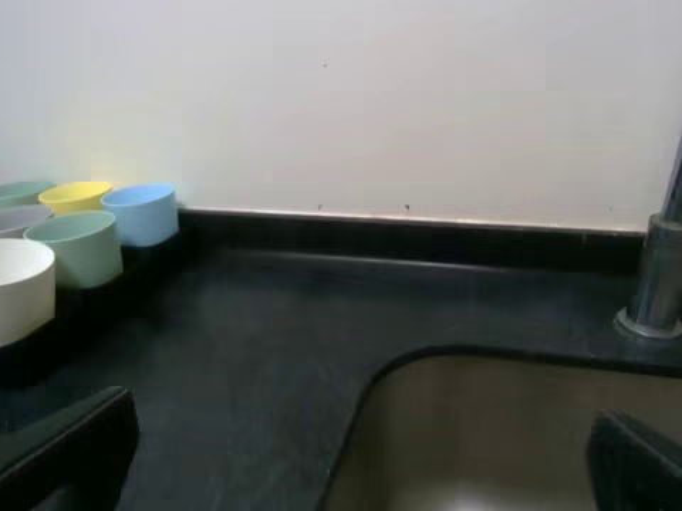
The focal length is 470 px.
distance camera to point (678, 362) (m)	0.326
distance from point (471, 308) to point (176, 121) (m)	0.374
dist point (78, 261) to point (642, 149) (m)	0.514
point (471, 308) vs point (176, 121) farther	point (176, 121)
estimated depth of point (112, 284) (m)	0.434
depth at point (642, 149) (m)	0.404
